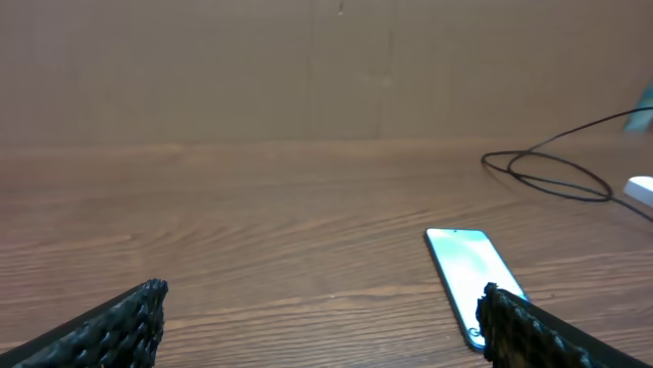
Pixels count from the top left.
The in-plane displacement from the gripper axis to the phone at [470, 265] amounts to 15 cm to the right and 16 cm down.
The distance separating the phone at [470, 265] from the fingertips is 30 cm.
